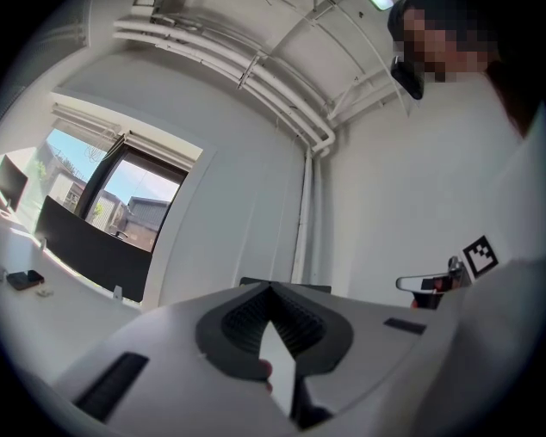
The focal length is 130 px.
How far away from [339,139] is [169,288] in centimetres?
280.0

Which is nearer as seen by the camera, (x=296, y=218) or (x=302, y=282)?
(x=302, y=282)

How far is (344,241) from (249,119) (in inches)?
67.64

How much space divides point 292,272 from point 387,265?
2.907 ft

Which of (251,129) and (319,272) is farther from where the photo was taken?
(319,272)

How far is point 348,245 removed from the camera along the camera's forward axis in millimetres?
1277

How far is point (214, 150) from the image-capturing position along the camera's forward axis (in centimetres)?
89.3

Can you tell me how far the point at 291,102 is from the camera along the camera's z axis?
130.2 centimetres

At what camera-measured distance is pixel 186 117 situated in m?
0.798

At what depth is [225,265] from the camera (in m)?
0.811

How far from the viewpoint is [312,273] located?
117.6 cm

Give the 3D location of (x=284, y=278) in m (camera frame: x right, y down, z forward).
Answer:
(0.103, 0.526, 1.078)

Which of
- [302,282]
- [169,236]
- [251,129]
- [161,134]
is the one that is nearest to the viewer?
[169,236]

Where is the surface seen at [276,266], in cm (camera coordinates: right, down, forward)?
(3.3, 40.4, 105.6)

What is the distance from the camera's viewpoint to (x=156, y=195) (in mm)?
806

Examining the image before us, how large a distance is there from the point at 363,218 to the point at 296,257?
848 millimetres

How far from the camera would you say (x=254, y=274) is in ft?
3.023

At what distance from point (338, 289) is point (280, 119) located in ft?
7.285

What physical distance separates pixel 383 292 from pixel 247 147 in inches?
71.14

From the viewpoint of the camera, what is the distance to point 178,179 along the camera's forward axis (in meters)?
0.927

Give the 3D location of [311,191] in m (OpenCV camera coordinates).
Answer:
(0.498, -0.353, 1.633)

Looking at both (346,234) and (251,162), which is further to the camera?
(346,234)

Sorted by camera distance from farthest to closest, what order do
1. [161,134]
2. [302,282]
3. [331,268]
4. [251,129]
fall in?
[331,268] > [251,129] > [302,282] > [161,134]
